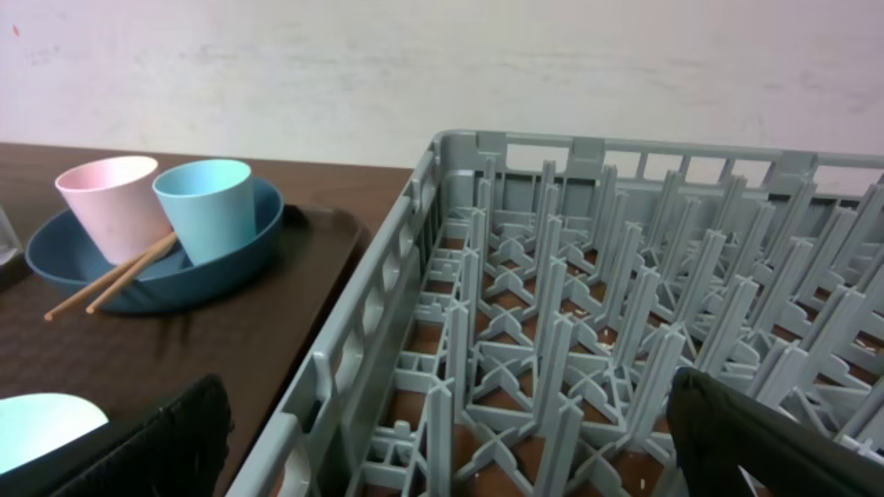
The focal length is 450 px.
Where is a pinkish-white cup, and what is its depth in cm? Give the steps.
Position in the image: (105, 188)
Endpoints: (83, 225), (157, 176)
Size in pixels = √((157 - 83)² + (225 - 176)²) = 89 px
Physical size ≈ 7.1 cm
Depth = focal length · physical size / size in pixels = 450 · 7.1 / 89 = 35.9 cm
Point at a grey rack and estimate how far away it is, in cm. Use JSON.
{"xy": [416, 414], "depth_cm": 27.7}
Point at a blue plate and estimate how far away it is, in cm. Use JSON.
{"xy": [176, 283], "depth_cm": 33.5}
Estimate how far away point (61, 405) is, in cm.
22.8
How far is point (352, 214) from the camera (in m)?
0.484
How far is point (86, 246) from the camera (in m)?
0.403
